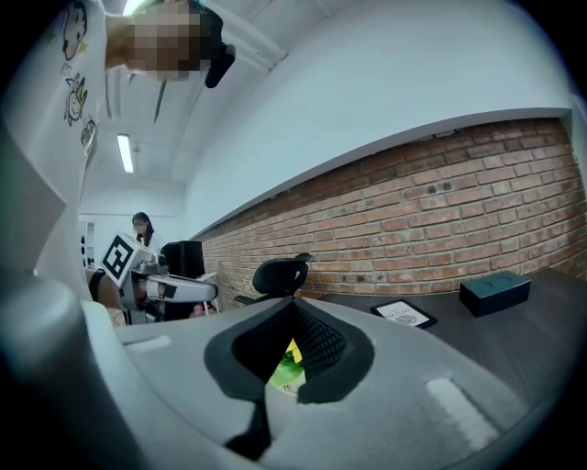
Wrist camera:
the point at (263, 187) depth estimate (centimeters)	88.3
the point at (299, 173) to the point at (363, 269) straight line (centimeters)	57.7
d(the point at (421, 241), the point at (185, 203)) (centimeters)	410.1
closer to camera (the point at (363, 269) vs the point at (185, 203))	point at (363, 269)
